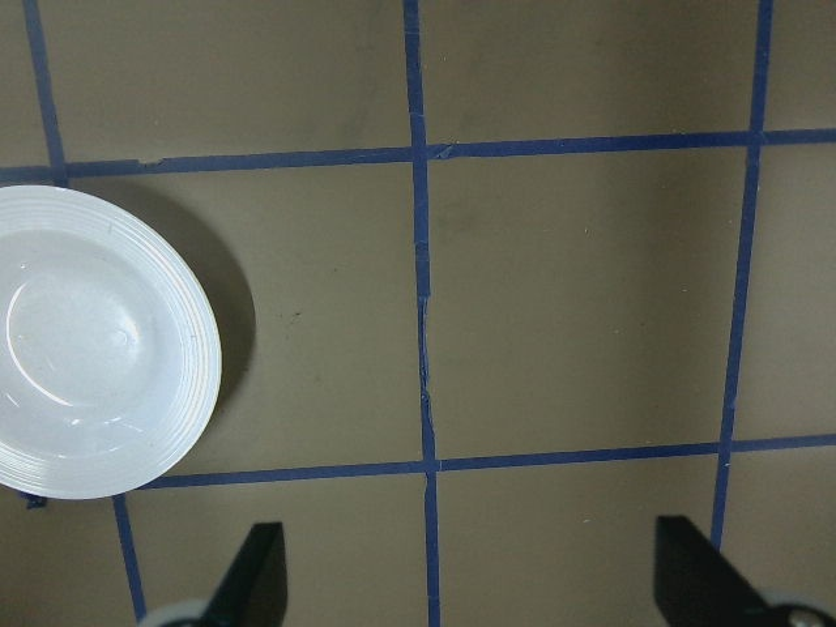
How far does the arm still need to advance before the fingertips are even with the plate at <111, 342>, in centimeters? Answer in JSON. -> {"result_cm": 27.6}
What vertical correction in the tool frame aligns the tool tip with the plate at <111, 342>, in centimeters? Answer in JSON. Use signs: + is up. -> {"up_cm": 0.6}
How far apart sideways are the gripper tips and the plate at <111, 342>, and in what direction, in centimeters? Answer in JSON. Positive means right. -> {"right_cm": -23.4}
